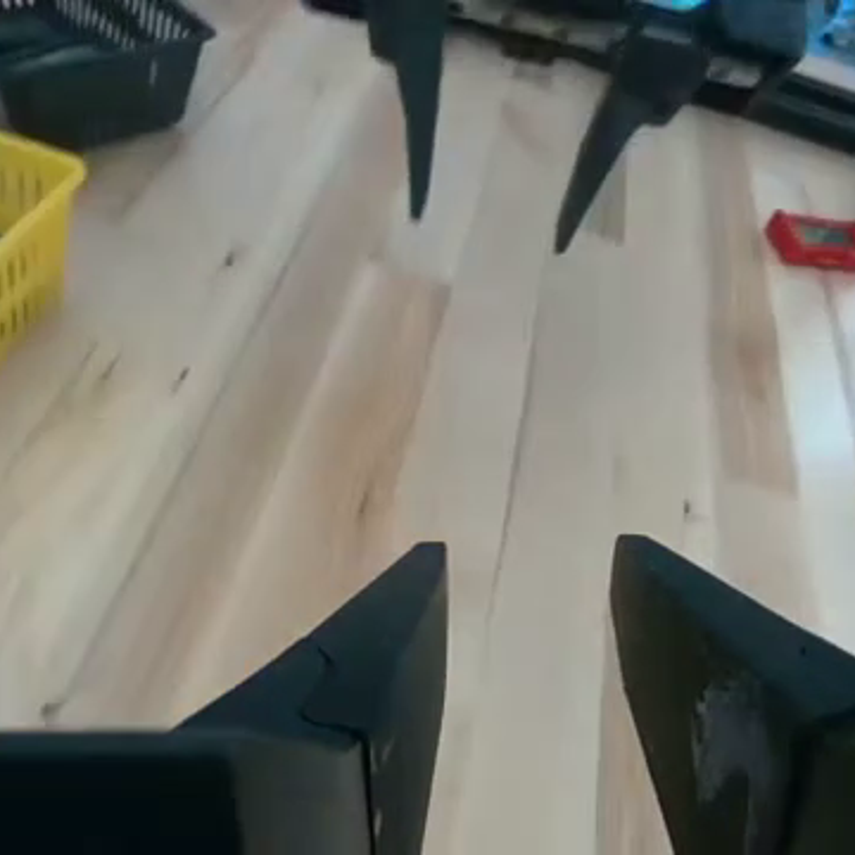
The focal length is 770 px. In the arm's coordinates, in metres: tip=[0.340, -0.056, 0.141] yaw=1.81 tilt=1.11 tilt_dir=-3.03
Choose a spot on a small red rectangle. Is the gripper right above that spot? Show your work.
Small red rectangle: pixel (820, 238)
Going straight down, the gripper lands at: (378, 852)
Gap right in the picture ≈ 0.241 m
Gap up in the picture ≈ 0.346 m
Picture right, in the arm's axes = (cos(yaw), sin(yaw)) = (cos(1.81), sin(1.81)) = (-0.237, 0.972)
Picture up, in the arm's axes = (-sin(yaw), cos(yaw)) = (-0.972, -0.237)
Move = gap right · picture right + gap up · picture up = 0.241 · (-0.237, 0.972) + 0.346 · (-0.972, -0.237) = (-0.393, 0.152) m
New position = tip + move = (0.340, -0.056) + (-0.393, 0.152) = (-0.053, 0.096) m
Distance to move = √((-0.393)² + 0.152²) = 0.421 m
Lined up (within 0.02 m)? 0.421 ≥ 0.02, so no
